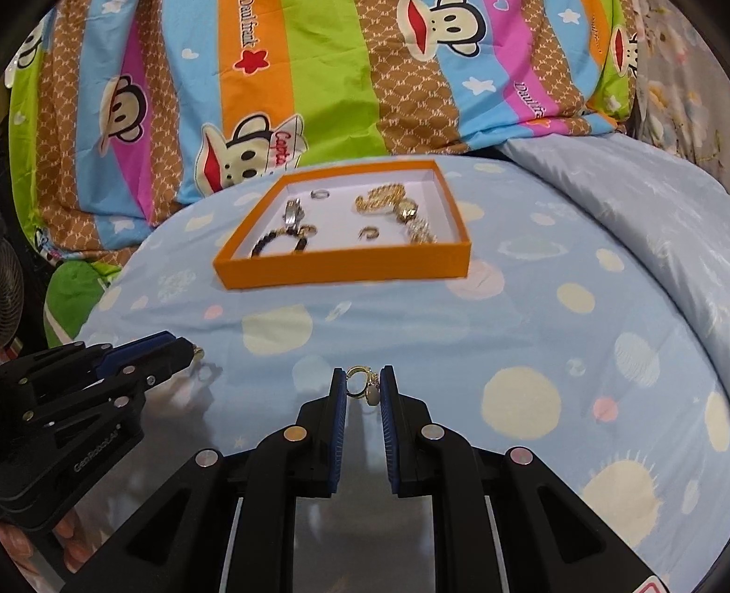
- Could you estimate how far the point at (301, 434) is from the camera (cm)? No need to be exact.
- The distance from the camera to the point at (301, 434) is 7 cm.
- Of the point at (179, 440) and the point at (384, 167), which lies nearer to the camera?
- From the camera's viewpoint, the closer of the point at (179, 440) and the point at (384, 167) is the point at (179, 440).
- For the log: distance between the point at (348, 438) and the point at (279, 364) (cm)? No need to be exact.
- The distance of the point at (348, 438) from the point at (279, 364) is about 7 cm.
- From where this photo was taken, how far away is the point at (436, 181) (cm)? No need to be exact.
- From the lens, the point at (436, 181) is about 33 cm away.
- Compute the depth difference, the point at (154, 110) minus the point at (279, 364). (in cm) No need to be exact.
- The point at (154, 110) sits deeper in the scene than the point at (279, 364), by 25 cm.
